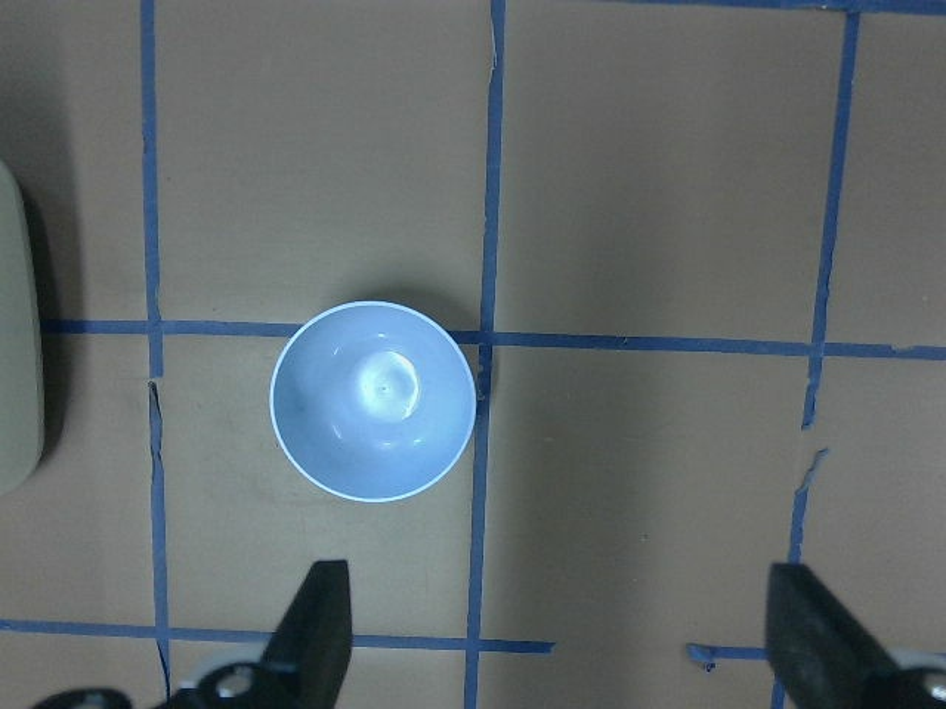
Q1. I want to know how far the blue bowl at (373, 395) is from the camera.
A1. Approximately 496 mm

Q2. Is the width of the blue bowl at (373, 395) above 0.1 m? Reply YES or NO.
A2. YES

